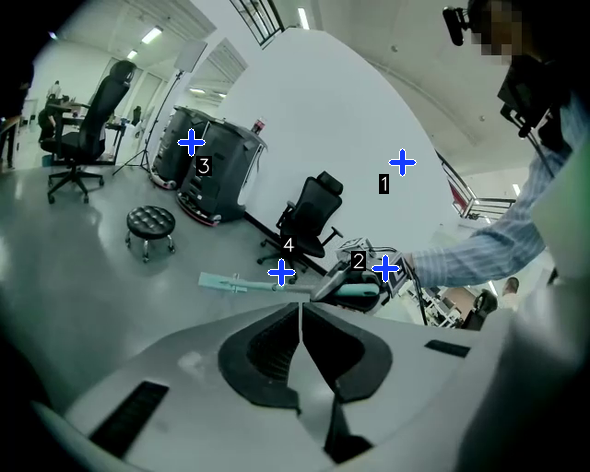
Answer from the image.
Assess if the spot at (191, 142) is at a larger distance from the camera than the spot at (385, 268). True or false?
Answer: True
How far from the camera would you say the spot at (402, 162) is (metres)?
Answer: 1.42
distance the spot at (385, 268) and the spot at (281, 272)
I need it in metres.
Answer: 1.38
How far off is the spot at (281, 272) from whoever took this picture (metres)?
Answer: 1.51
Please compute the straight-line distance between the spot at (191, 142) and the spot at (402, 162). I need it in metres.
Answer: 2.68
